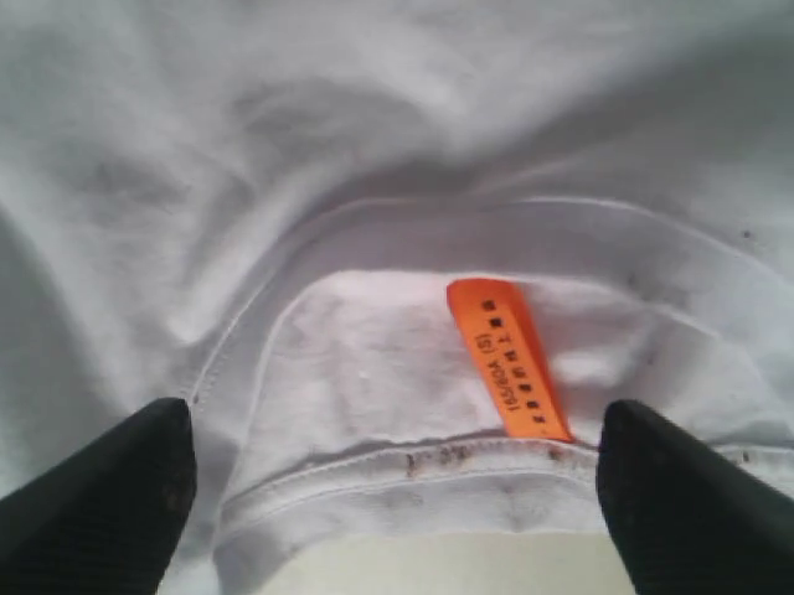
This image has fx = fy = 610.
the orange neck tag how wide
Answer in centimetres. Return JSON.
=> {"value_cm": 1.6}
I'd like to know the distance between the orange neck tag seen at (x=506, y=356) and the collar seen at (x=372, y=211). Answer in centimetres. Return JSON.
=> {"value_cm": 4.7}
